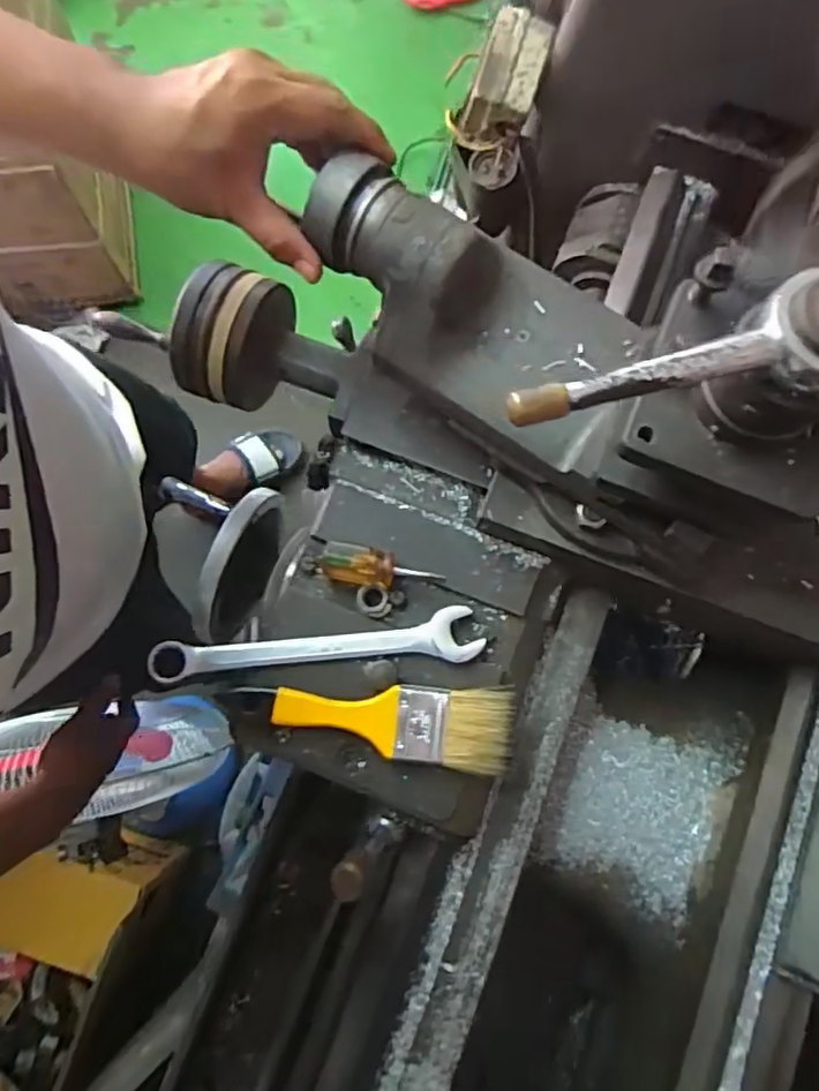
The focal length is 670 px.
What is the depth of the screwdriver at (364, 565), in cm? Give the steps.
Edge pixels: (307, 555), (443, 582)
True size parallel to the image plane ~ 9.6 cm
Size in pixels = sqrt((443 - 307)**2 + (582 - 555)**2) = 139 px
Distance from the camera = focal length * true size / size in pixels = 670 * 9.6 / 139 = 46.3 cm
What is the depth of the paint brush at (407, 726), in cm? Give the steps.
Edge pixels: (270, 723), (511, 726)
True size parallel to the image plane ~ 16.0 cm
Size in pixels = sqrt((511 - 270)**2 + (726 - 723)**2) = 241 px
Distance from the camera = focal length * true size / size in pixels = 670 * 16.0 / 241 = 44.5 cm
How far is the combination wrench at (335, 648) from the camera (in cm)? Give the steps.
Edge pixels: (146, 663), (484, 638)
True size parallel to the image plane ~ 23.3 cm
Size in pixels = sqrt((484 - 146)**2 + (663 - 638)**2) = 339 px
Distance from the camera = focal length * true size / size in pixels = 670 * 23.3 / 339 = 46.1 cm
